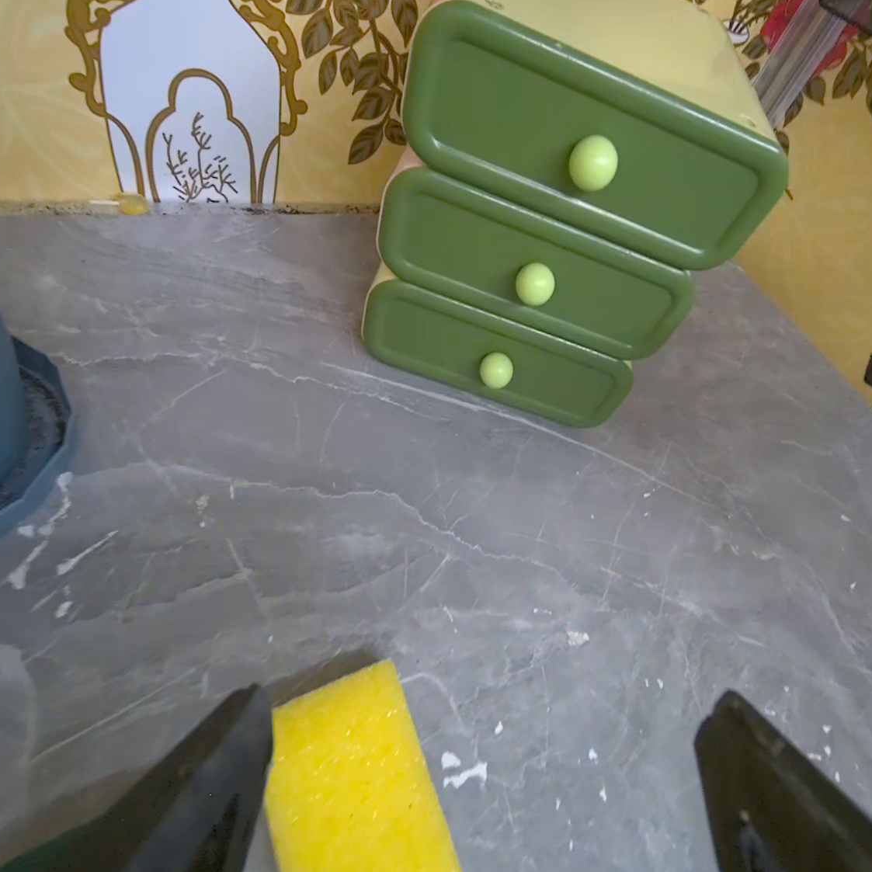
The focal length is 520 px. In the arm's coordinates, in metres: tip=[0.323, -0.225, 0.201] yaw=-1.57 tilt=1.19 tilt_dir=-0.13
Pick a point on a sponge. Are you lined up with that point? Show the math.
Sponge: pixel (360, 835)
Spot straight below the gripper: (347, 818)
Offset right in the picture ≈ 0.006 m
Offset up in the picture ≈ -0.005 m
Picture right, in the arm's axes = (cos(yaw), sin(yaw)) = (cos(-1.57), sin(-1.57)) = (0.001, -1.000)
Picture up, in the arm's axes = (-sin(yaw), cos(yaw)) = (1.000, 0.001)
Move = offset right × picture right + offset up × picture up = 0.006 × (0.001, -1.000) + (-0.005) × (1.000, 0.001) = (-0.005, -0.006) m
New position = tip + move = (0.323, -0.225) + (-0.005, -0.006) = (0.318, -0.231) m
Distance to move = √((-0.005)² + (-0.006)²) = 0.008 m
Lined up (within 0.02 m)? 0.008 < 0.02, so yes
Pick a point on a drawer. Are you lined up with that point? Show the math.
Drawer: pixel (428, 333)
Spot straight below the gripper: (347, 818)
Offset right in the picture ≈ 0.010 m
Offset up in the picture ≈ 0.261 m
Picture right, in the arm's axes = (cos(yaw), sin(yaw)) = (cos(-1.57), sin(-1.57)) = (0.001, -1.000)
Picture up, in the arm's axes = (-sin(yaw), cos(yaw)) = (1.000, 0.001)
Move = offset right × picture right + offset up × picture up = 0.010 × (0.001, -1.000) + 0.261 × (1.000, 0.001) = (0.261, -0.010) m
New position = tip + move = (0.323, -0.225) + (0.261, -0.010) = (0.584, -0.235) m
Distance to move = √(0.261² + (-0.010)²) = 0.261 m
Lined up (within 0.02 m)? 0.261 ≥ 0.02, so no
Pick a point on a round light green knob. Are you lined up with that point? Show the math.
Round light green knob: pixel (593, 155)
Spot straight below the gripper: (347, 818)
Offset right in the picture ≈ 0.055 m
Offset up in the picture ≈ 0.233 m
Picture right, in the arm's axes = (cos(yaw), sin(yaw)) = (cos(-1.57), sin(-1.57)) = (0.001, -1.000)
Picture up, in the arm's axes = (-sin(yaw), cos(yaw)) = (1.000, 0.001)
Move = offset right × picture right + offset up × picture up = 0.055 × (0.001, -1.000) + 0.233 × (1.000, 0.001) = (0.233, -0.055) m
New position = tip + move = (0.323, -0.225) + (0.233, -0.055) = (0.556, -0.280) m
Distance to move = √(0.233² + (-0.055)²) = 0.239 m
Lined up (within 0.02 m)? 0.239 ≥ 0.02, so no
